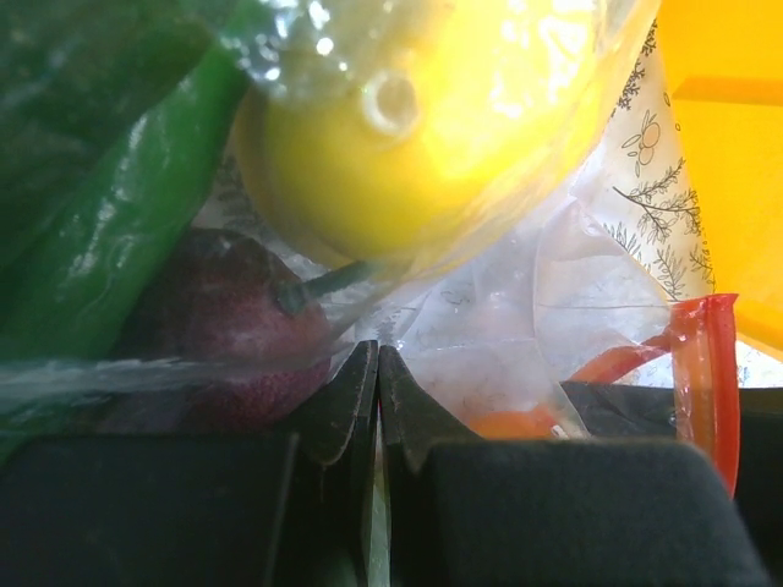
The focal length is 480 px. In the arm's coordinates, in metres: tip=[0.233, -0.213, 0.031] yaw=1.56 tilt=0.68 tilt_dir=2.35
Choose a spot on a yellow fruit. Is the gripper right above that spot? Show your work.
Yellow fruit: pixel (493, 119)
Spot straight below the gripper: (356, 335)
Gap right in the image ≈ 0.007 m
Gap up in the image ≈ 0.071 m
Image right, in the arm's axes = (cos(yaw), sin(yaw)) = (cos(1.56), sin(1.56)) = (0.011, 1.000)
Image up, in the arm's axes = (-sin(yaw), cos(yaw)) = (-1.000, 0.011)
Move = gap right * image right + gap up * image up = 0.007 * (0.011, 1.000) + 0.071 * (-1.000, 0.011) = (-0.071, 0.008) m
New position = tip + move = (0.233, -0.213) + (-0.071, 0.008) = (0.162, -0.205) m
Distance to move = sqrt((-0.071)^2 + 0.008^2) = 0.071 m
Lined up (within 0.02 m)? 0.071 >= 0.02, so no
